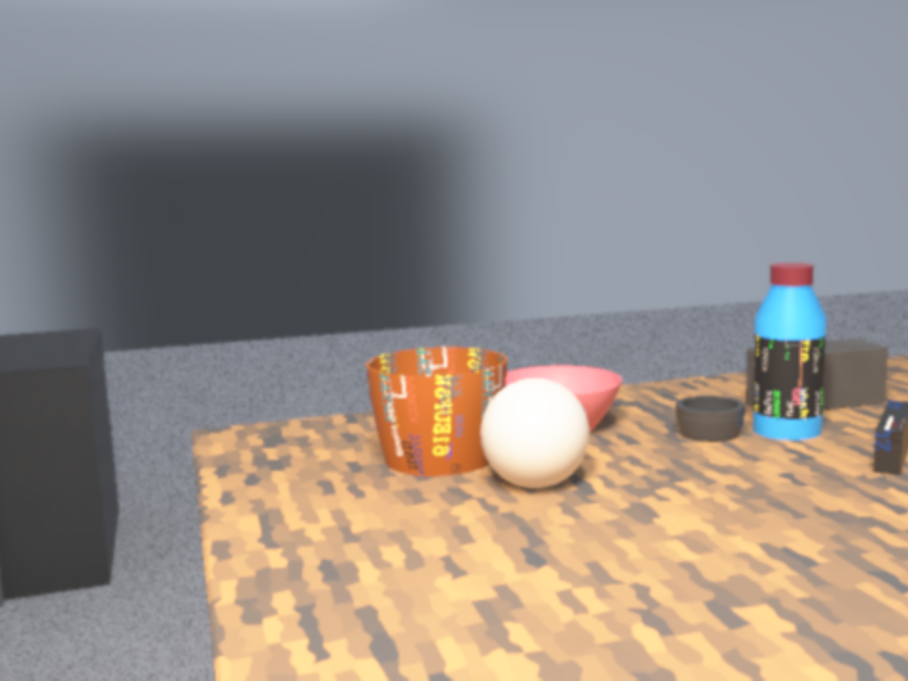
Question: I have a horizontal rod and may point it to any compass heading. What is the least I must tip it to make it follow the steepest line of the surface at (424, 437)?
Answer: About 80 degrees

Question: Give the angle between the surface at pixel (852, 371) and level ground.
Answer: About 90 degrees

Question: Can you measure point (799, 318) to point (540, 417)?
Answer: About 9 inches

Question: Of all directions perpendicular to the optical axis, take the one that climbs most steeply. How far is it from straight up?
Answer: About 11 degrees

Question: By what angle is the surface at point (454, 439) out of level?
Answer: About 80 degrees

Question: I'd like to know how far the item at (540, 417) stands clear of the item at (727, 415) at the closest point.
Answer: About 4 inches

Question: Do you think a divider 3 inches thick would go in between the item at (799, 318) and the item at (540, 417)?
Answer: Yep

